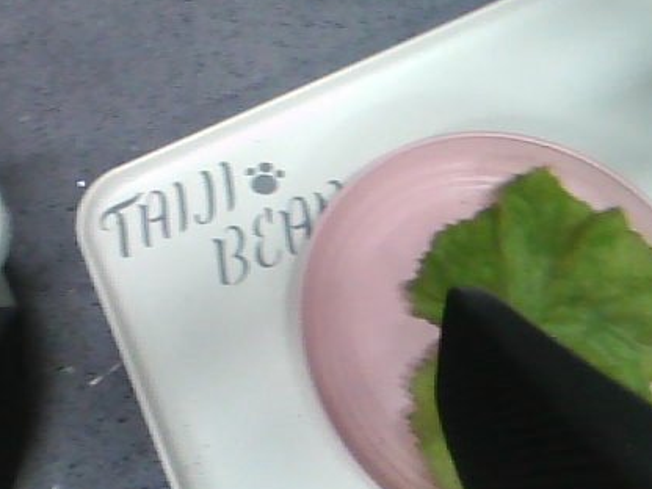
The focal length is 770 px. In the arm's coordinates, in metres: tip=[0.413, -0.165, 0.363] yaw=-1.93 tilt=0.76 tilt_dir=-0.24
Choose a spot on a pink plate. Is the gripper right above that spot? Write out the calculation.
Pink plate: pixel (364, 342)
Where the gripper would land: (275, 428)
Error right in the picture ≈ 0.046 m
Error up in the picture ≈ 0.042 m
Picture right, in the arm's axes = (cos(yaw), sin(yaw)) = (cos(-1.93), sin(-1.93)) = (-0.352, -0.936)
Picture up, in the arm's axes = (-sin(yaw), cos(yaw)) = (0.936, -0.352)
Move = error right × picture right + error up × picture up = 0.046 × (-0.352, -0.936) + 0.042 × (0.936, -0.352) = (0.023, -0.058) m
Goal = tip + move = (0.413, -0.165) + (0.023, -0.058) = (0.436, -0.223) m
Length of the move = √(0.023² + (-0.058)²) = 0.062 m
Lined up (within 0.02 m)? 0.062 ≥ 0.02, so no
